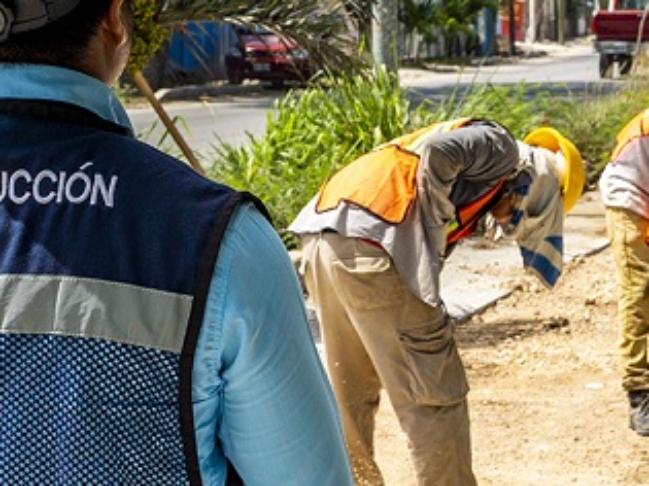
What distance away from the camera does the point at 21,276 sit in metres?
1.84

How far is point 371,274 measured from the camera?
5365 millimetres

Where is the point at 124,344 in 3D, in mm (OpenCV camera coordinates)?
(-215, 109, 1827)

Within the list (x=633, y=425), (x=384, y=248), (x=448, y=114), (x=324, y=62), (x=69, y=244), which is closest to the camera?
(x=69, y=244)

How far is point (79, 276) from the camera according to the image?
183 centimetres

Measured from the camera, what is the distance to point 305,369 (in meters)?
1.92

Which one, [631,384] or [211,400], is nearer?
[211,400]

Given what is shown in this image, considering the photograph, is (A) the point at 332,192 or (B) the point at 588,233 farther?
(B) the point at 588,233

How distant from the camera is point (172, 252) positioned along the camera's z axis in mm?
1813

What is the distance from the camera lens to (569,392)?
827 cm

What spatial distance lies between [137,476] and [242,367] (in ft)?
0.54

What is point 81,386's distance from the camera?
1843mm

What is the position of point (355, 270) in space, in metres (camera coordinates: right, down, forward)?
(0.10, 0.09, 5.37)

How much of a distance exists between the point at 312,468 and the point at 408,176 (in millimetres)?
3478

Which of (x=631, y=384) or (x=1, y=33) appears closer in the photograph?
(x=1, y=33)

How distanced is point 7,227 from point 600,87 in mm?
18286

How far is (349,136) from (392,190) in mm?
6250

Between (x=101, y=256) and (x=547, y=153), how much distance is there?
4176 millimetres

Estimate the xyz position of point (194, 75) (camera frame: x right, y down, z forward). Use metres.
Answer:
(-2.56, -3.32, 33.34)

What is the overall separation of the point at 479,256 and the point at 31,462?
9.97m

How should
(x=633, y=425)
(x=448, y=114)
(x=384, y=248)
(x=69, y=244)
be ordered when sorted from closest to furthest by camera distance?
(x=69, y=244), (x=384, y=248), (x=633, y=425), (x=448, y=114)

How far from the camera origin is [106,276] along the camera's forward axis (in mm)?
1827

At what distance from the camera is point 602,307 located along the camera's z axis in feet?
33.7
